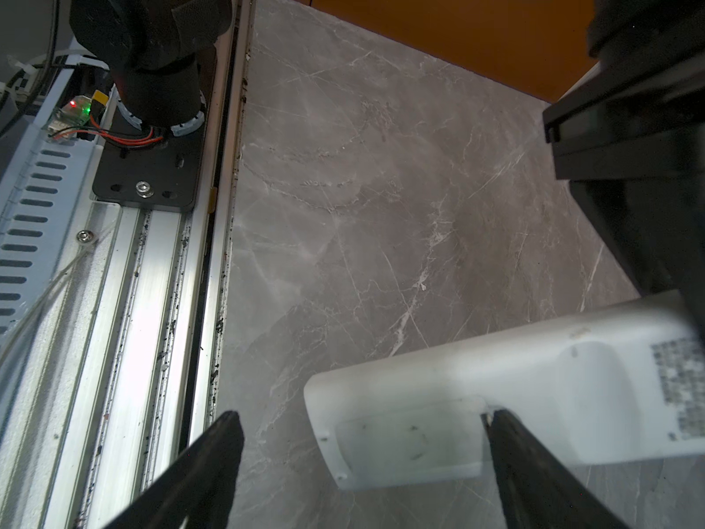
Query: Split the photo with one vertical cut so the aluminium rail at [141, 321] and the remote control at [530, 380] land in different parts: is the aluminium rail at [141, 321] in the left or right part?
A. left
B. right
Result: A. left
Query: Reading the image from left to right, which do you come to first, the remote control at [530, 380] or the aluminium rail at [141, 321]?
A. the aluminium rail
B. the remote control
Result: A. the aluminium rail
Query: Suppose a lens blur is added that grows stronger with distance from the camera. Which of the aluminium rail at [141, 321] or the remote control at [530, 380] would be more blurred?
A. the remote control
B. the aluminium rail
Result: B. the aluminium rail
